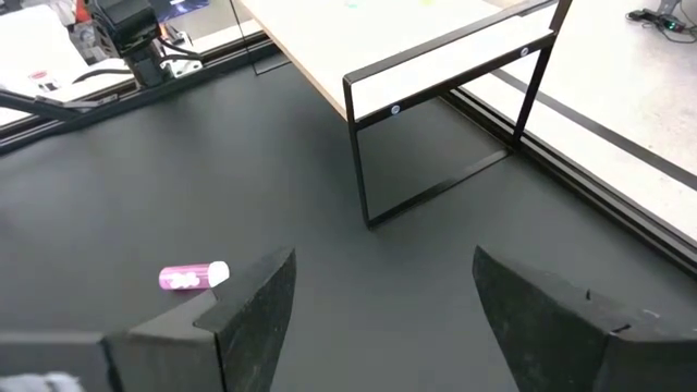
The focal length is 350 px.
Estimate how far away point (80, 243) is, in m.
0.416
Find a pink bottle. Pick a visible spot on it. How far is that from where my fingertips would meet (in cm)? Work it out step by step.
Where the fingertips would meet: at (384, 257), depth: about 10.9 cm
Pink bottle: at (194, 277), depth: about 34.1 cm
Forward = object depth - fingertip depth = 34.1 - 10.9 = 23.2 cm
Right of the fingertips: about -16.1 cm
Down from the fingertips: about 5.9 cm
Straight-line distance = sqrt(forward^2 + right^2 + down^2) = sqrt(23.2^2 + (-16.1)^2 + 5.9^2) = 28.8 cm
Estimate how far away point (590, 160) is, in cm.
145.6
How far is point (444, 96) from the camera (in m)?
0.495
